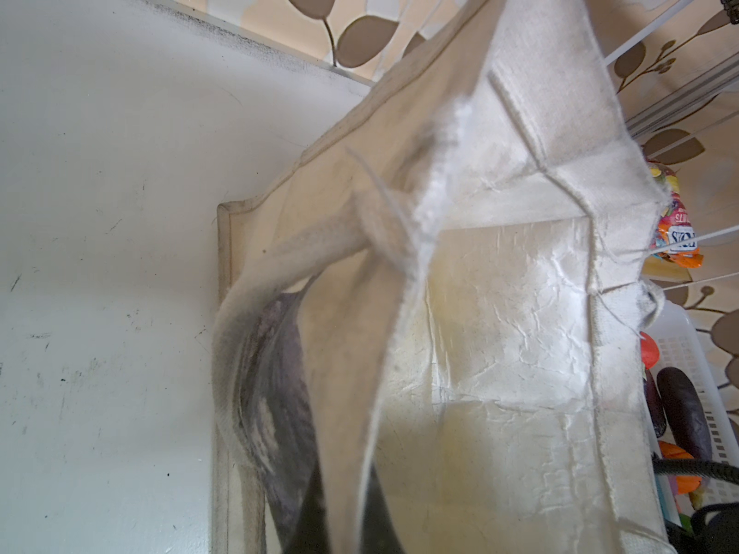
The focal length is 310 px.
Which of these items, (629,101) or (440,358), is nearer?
(440,358)

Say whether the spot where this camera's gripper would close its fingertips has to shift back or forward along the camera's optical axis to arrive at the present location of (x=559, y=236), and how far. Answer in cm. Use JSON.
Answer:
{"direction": "forward", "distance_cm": 12.0}

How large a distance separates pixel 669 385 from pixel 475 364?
0.499 meters

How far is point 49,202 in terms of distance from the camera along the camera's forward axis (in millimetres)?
254

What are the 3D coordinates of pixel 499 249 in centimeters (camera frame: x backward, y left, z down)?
(-24.6, -9.9, -2.0)

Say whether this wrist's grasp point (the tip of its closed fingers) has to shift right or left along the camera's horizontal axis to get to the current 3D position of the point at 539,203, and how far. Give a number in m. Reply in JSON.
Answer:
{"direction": "right", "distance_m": 0.105}

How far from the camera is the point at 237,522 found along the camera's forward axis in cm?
26.0

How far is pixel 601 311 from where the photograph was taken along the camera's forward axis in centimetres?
22.8

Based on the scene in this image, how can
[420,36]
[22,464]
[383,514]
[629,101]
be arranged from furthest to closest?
[629,101] → [420,36] → [22,464] → [383,514]

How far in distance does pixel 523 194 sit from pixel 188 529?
339mm

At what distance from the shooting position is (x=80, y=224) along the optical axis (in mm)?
262

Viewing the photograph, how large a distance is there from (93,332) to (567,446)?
1.330 ft

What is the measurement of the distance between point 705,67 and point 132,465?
1052 mm

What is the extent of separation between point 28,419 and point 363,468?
298 millimetres

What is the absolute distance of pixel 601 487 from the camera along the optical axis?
0.246 meters

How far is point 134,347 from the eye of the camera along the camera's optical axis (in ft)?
0.844

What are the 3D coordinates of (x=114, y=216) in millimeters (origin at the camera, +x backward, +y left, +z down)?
(-278, 246, -54)

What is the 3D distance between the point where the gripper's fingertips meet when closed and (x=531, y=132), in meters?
0.139

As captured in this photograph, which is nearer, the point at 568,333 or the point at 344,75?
the point at 568,333

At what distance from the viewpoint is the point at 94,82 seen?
0.303m

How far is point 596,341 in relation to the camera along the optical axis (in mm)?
239

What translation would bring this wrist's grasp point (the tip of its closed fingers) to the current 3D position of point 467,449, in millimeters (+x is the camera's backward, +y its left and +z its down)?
(-204, -98, 101)

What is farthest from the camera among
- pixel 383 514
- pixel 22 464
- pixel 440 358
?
pixel 440 358

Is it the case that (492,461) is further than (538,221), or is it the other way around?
(492,461)

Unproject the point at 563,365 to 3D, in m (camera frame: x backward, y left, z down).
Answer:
(-0.260, -0.153, 0.066)

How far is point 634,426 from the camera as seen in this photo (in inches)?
9.90

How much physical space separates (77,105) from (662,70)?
937 millimetres
